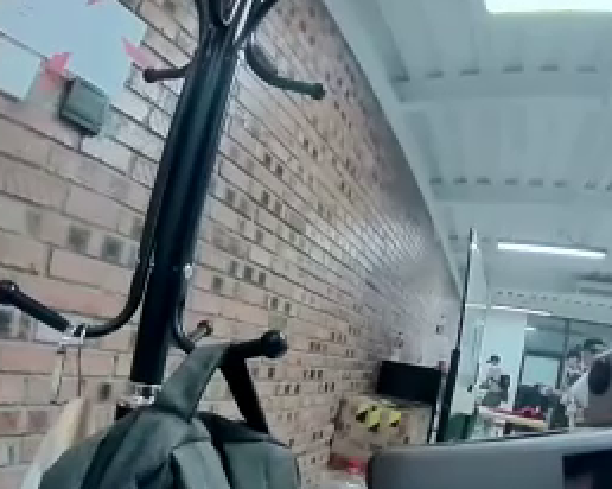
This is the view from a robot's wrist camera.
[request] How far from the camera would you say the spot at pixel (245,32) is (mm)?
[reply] Relative to the camera, the spot at pixel (245,32) sits at a depth of 380 mm.
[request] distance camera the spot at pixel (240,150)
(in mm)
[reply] The camera sees the spot at pixel (240,150) at a depth of 1002 mm.
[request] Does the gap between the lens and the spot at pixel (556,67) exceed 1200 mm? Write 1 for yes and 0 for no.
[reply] 1
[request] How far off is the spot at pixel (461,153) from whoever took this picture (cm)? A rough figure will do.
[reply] The z-distance from the camera to the spot at pixel (461,153) is 292 cm.
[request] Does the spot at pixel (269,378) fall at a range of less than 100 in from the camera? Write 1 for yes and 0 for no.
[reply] 1
